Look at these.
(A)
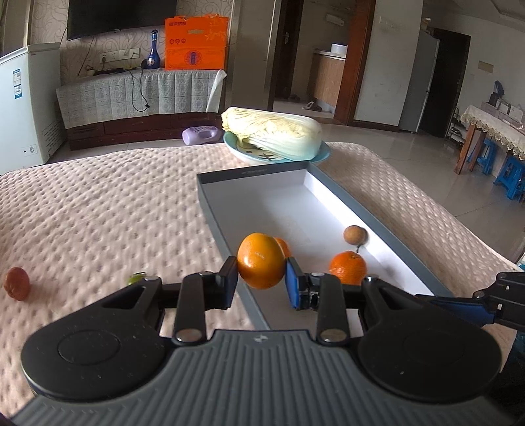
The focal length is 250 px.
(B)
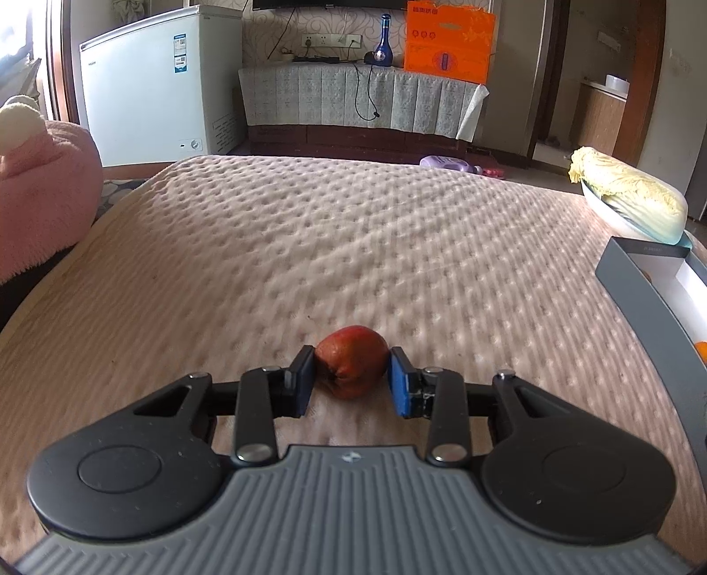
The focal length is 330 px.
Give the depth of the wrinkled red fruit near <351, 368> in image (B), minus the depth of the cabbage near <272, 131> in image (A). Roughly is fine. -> -28 cm.
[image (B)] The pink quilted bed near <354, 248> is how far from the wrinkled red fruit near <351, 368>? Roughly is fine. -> About 13 cm.
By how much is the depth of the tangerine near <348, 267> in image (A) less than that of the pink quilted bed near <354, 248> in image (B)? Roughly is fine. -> 4 cm.
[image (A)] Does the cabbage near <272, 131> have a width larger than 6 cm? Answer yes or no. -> Yes.
